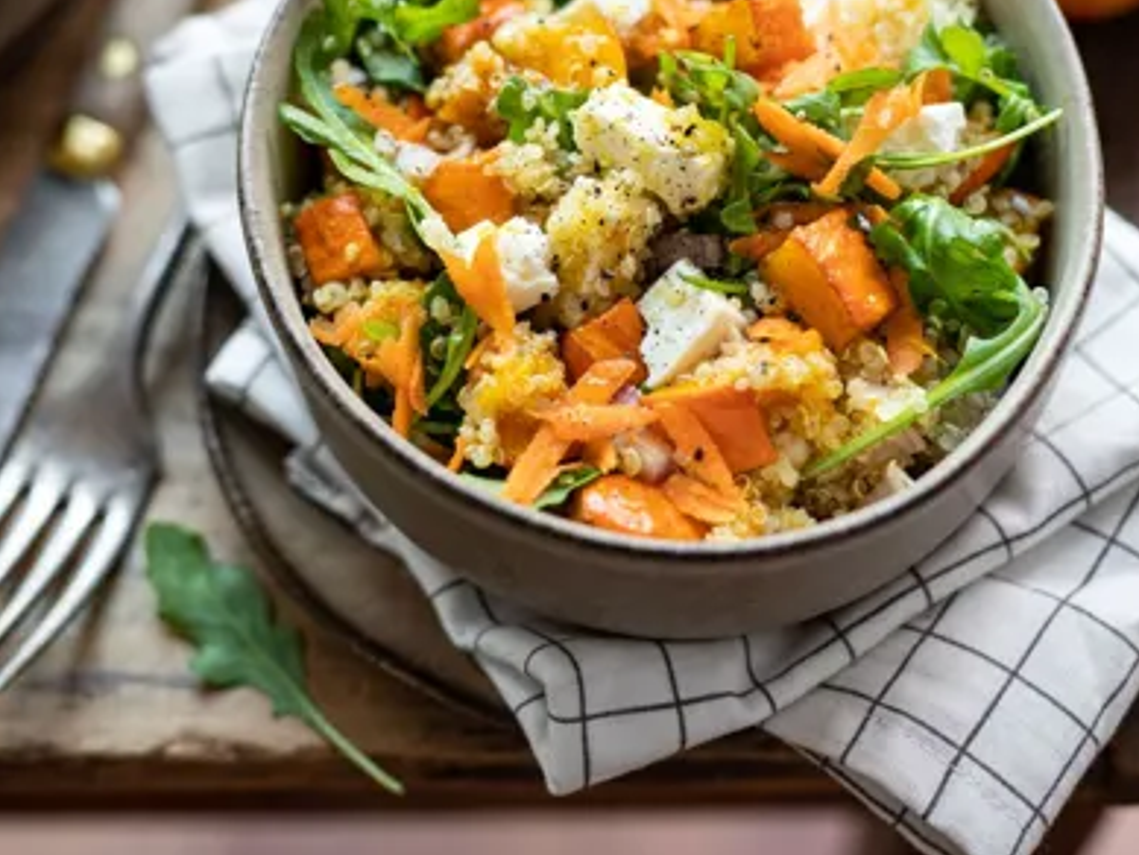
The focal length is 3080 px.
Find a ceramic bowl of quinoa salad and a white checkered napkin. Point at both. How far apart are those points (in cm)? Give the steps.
Ceramic bowl of quinoa salad: pixel (674, 209), depth ~ 53.2 cm
White checkered napkin: pixel (941, 633), depth ~ 55.1 cm
Gap across the image ~ 9.0 cm
Depth gap = 55.1 - 53.2 = 1.9 cm
Distance = sqrt(gap across the image**2 + depth gap**2) = sqrt(9.0**2 + 1.9**2) = 9.2 cm
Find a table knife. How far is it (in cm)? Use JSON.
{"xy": [30, 279], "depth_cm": 61.5}
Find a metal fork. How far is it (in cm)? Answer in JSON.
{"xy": [54, 502], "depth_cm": 58.7}
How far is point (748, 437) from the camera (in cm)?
51.6
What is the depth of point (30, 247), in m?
0.62
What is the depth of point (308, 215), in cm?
54.6
